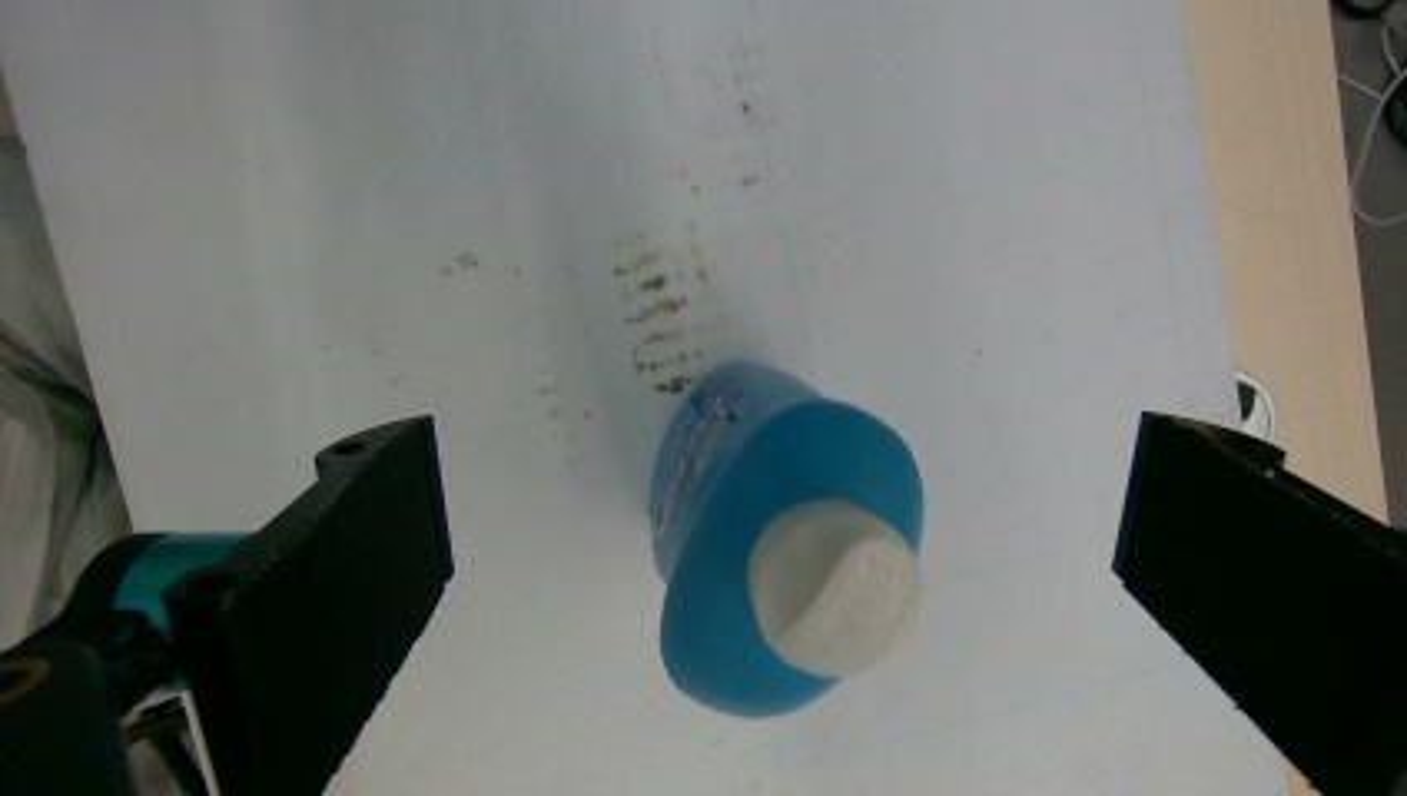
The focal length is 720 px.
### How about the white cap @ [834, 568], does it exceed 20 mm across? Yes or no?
Yes

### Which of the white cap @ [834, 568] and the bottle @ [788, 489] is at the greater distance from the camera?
The bottle

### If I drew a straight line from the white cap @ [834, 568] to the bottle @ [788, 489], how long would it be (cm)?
2.6 cm

